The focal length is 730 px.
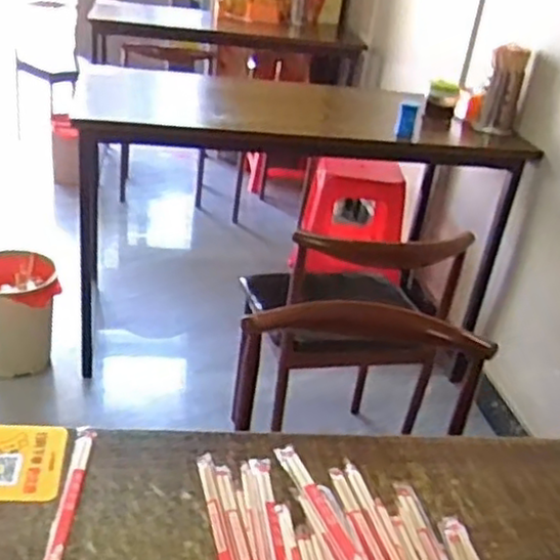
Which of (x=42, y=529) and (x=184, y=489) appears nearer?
(x=42, y=529)

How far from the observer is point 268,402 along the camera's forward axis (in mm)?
1651

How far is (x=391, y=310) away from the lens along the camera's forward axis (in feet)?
3.83

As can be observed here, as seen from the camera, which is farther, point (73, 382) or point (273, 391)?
point (73, 382)

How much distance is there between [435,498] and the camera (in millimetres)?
695

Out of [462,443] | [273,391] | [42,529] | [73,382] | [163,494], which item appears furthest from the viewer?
[73,382]

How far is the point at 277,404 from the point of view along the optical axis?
5.408ft

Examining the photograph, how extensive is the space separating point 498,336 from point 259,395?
791 mm

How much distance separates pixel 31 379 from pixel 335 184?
135.3 cm

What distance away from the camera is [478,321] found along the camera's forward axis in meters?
2.30

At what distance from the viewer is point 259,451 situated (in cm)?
71.2

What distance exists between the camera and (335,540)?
22.95 inches

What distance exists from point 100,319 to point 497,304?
1326 mm

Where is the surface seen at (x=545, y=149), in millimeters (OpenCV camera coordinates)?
(741, -361, 2106)

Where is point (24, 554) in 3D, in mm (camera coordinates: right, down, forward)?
(-204, 219, 567)

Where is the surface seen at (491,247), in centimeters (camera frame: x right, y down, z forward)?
(62.4, -9.4, 220.0)

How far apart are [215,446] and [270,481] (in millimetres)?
75

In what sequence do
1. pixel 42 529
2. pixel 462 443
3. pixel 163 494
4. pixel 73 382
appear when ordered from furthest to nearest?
pixel 73 382 → pixel 462 443 → pixel 163 494 → pixel 42 529

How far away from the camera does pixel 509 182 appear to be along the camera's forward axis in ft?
6.90

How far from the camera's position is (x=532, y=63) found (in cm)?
214.2

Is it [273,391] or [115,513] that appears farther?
[273,391]

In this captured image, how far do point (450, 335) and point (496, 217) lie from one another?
1.09m

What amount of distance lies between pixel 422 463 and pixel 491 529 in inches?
3.91
